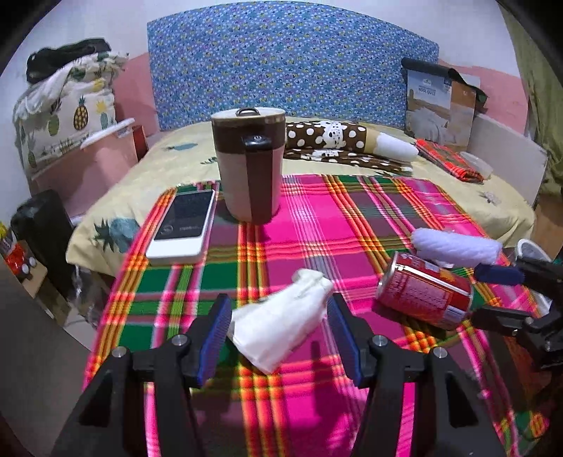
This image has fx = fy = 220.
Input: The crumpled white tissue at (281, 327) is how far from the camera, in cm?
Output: 13.4
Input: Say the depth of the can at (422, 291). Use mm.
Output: 143
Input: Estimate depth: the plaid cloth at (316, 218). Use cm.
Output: 28.0
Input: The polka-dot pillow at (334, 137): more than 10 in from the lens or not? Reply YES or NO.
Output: YES
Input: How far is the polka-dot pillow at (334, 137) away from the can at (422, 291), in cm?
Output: 59.4
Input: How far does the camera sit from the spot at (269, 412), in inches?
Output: 4.5
